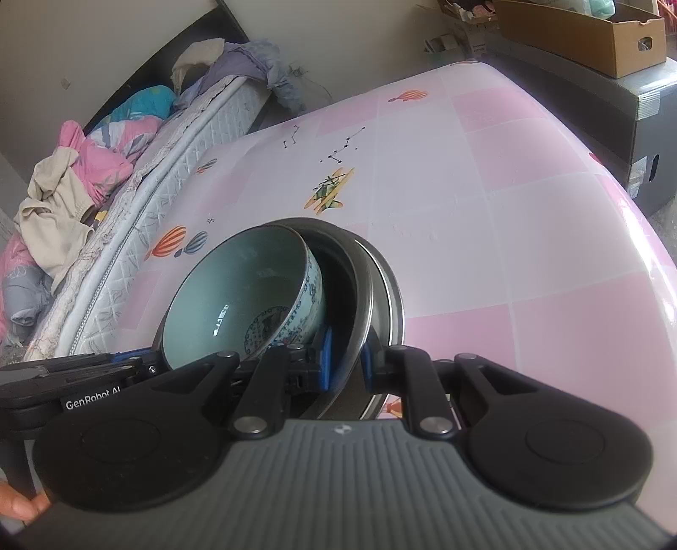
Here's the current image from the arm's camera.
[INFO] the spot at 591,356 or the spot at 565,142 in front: The spot at 591,356
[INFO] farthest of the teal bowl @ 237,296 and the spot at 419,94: The spot at 419,94
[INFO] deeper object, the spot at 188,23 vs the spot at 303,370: The spot at 188,23
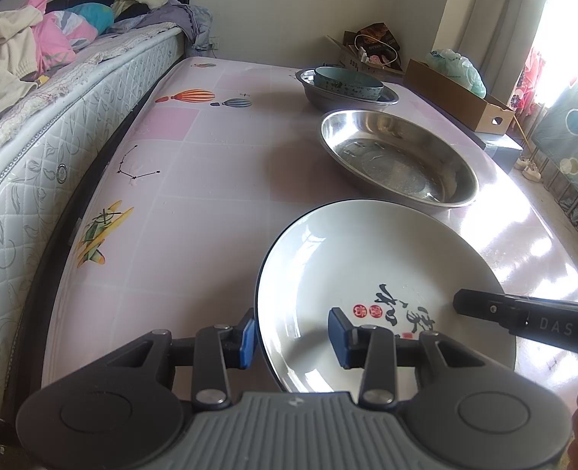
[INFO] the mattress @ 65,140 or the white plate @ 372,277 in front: The white plate
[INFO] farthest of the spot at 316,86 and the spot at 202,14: The spot at 202,14
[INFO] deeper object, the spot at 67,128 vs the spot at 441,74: The spot at 441,74
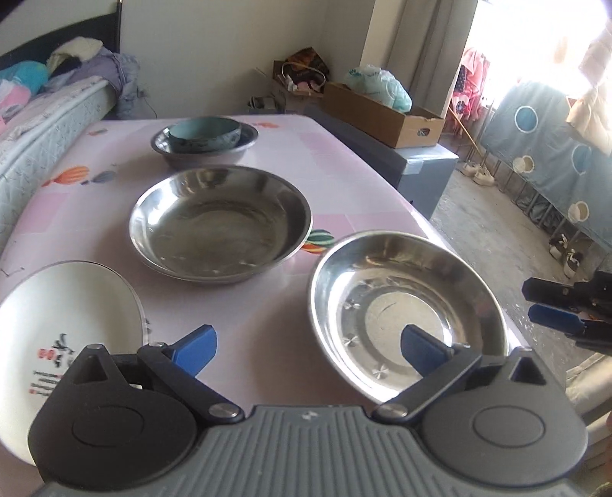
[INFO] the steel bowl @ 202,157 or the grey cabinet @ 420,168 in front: The steel bowl
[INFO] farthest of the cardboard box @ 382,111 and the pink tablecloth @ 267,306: The cardboard box
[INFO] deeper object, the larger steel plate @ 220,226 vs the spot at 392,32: The spot at 392,32
